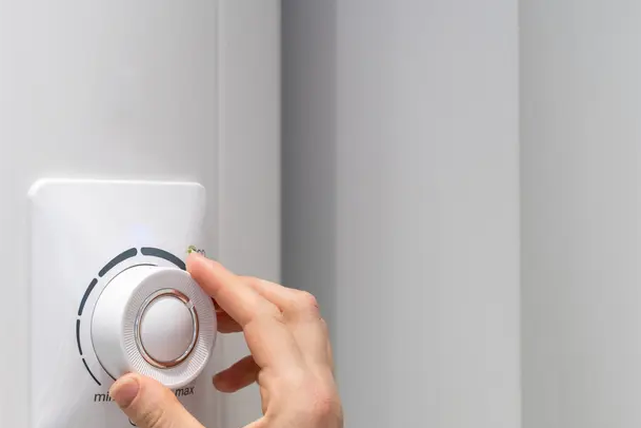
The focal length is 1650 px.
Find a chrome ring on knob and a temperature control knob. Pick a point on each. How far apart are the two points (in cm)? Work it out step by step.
Chrome ring on knob: pixel (140, 318), depth ≈ 84.3 cm
Temperature control knob: pixel (154, 325), depth ≈ 84.5 cm
Difference across the image ≈ 0.8 cm
Depth difference = 84.5 - 84.3 = 0.2 cm
Total distance = √(difference across the image² + depth difference²) = √(0.8² + 0.2²) = 0.8 cm
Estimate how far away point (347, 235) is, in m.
1.051
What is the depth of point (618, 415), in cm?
91.9
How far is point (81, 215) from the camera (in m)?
0.862
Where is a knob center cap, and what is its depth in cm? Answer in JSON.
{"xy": [166, 328], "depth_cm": 84.8}
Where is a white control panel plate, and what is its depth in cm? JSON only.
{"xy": [75, 287], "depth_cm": 86.1}
